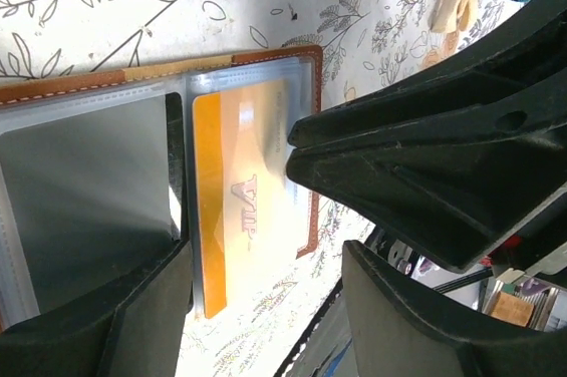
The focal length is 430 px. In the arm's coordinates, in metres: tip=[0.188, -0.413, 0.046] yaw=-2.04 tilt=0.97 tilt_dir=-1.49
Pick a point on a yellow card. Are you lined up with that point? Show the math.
Yellow card: at (246, 210)
Where the gripper would land if lowered vertically: (223, 224)
Offset right in the image ≈ 0.013 m
Offset up in the image ≈ 0.001 m
Image right, in the arm's axes = (cos(yaw), sin(yaw)) = (cos(-2.04), sin(-2.04)) = (-0.452, -0.892)
Image up, in the arm's axes = (-sin(yaw), cos(yaw)) = (0.892, -0.452)
Move = offset right * image right + offset up * image up = 0.013 * (-0.452, -0.892) + 0.001 * (0.892, -0.452) = (-0.005, -0.012) m
Goal = tip + move = (0.188, -0.413) + (-0.005, -0.012) = (0.183, -0.425) m
Length of the move = sqrt((-0.005)^2 + (-0.012)^2) = 0.013 m
Lined up (within 0.02 m)? 0.013 < 0.02, so yes
